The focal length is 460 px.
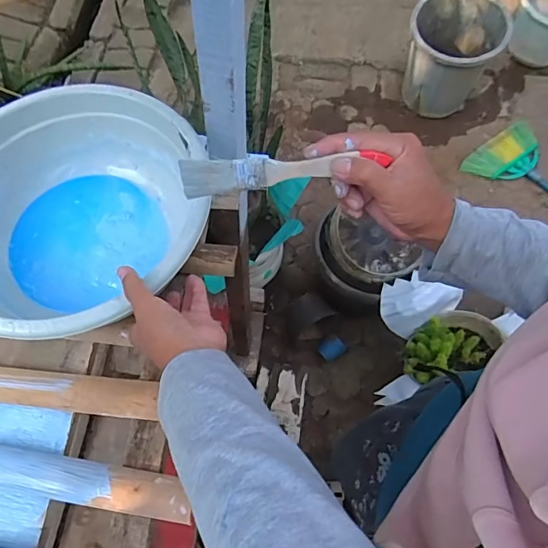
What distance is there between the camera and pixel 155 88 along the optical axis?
1948mm

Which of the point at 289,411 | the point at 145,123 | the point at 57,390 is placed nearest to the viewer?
the point at 57,390

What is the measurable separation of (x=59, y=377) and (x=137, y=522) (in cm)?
18.0

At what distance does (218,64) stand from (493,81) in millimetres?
1714

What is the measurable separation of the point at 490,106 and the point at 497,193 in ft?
1.263

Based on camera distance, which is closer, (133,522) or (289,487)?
(289,487)

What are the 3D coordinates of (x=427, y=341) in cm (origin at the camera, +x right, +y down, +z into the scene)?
(35.7, 16.1, 107.1)

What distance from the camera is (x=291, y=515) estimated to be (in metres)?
0.251

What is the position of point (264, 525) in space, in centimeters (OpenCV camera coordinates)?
(-0.6, 14.1, 24.6)

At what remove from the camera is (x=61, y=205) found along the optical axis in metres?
0.586

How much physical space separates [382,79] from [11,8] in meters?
1.582

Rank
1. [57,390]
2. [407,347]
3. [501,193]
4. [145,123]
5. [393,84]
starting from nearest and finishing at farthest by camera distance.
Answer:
[57,390], [145,123], [407,347], [501,193], [393,84]

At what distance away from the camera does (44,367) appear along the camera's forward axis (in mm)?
523

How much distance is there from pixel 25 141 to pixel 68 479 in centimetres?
39.1

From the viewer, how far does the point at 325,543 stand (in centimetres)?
24.3

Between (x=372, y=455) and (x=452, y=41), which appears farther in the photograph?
(x=452, y=41)

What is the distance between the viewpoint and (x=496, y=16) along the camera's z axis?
1.549 metres

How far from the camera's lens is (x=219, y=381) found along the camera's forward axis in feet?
1.063

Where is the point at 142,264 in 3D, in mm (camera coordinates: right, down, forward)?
(-157, -10, 542)

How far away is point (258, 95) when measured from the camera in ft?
3.130

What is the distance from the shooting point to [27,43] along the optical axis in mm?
1979

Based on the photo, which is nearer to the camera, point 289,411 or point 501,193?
point 289,411

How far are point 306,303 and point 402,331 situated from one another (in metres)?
0.277
